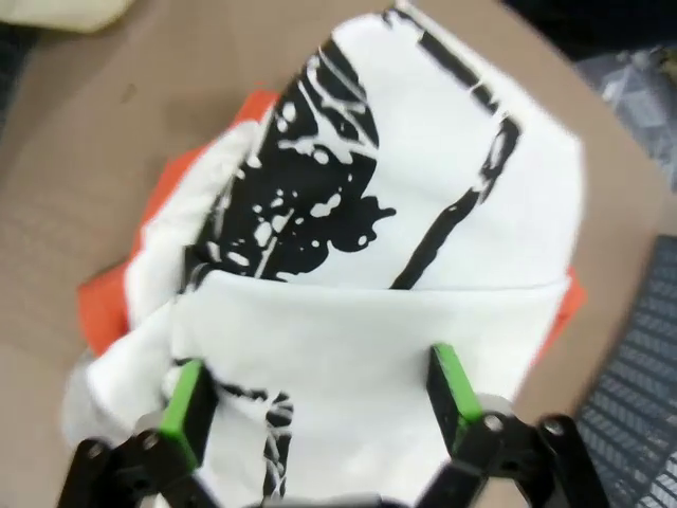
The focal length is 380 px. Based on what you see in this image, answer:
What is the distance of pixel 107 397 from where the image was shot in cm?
12.4

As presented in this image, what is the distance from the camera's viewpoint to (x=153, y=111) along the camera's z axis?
19.5cm

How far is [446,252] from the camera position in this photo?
0.405 ft

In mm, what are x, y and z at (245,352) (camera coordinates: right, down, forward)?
(-29, 29, 118)

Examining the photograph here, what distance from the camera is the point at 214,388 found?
0.411 feet

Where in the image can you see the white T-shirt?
(423,180)

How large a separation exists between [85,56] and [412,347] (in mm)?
248

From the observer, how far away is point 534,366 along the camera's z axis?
0.280m

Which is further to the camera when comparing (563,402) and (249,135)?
(563,402)

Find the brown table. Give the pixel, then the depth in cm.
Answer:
[86, 139], 18.9 cm

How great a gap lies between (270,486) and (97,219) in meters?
0.178

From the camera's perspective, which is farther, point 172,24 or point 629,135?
point 629,135

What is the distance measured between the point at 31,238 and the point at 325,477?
0.226 m

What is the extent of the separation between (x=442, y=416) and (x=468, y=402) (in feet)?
0.055

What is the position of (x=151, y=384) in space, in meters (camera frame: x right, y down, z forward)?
(-0.072, 0.047, 0.131)

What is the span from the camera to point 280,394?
12.5 cm

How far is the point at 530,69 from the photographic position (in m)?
0.233

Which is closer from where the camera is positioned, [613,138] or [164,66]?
[164,66]

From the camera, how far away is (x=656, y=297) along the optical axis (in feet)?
0.886
